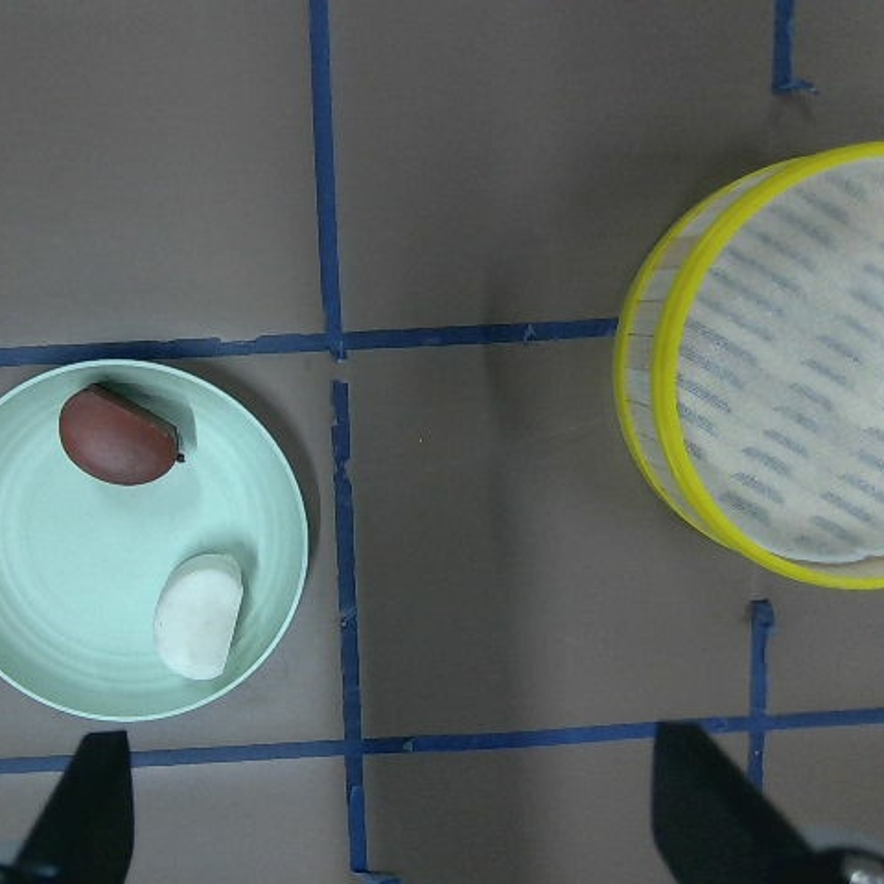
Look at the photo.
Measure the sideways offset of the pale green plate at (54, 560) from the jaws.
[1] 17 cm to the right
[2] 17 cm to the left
2
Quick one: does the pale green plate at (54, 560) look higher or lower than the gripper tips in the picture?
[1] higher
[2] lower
1
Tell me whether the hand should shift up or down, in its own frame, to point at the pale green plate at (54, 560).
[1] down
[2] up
1
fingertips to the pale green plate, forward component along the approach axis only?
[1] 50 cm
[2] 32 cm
2
